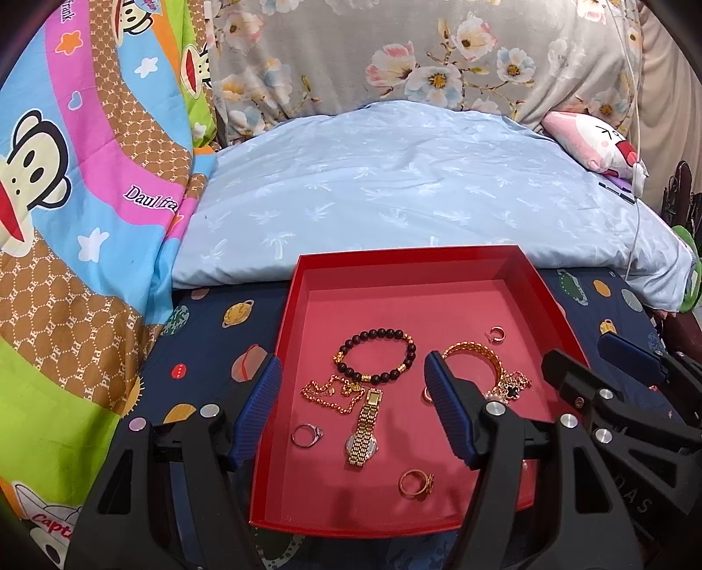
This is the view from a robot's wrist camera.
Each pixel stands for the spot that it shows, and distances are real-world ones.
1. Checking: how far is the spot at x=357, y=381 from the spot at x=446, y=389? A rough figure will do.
Approximately 0.13 m.
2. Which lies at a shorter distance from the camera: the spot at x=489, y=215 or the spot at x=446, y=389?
The spot at x=446, y=389.
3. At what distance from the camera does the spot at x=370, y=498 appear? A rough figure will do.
Approximately 0.14 m.
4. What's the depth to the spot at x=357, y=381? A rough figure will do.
Approximately 0.21 m.
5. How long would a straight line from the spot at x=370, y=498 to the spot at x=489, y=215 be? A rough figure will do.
Approximately 0.35 m.
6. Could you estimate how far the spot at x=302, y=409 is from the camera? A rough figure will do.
Approximately 0.20 m.
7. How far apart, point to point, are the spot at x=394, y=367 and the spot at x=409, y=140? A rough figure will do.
Approximately 0.61 m.
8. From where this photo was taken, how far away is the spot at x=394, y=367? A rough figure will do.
Approximately 0.22 m.
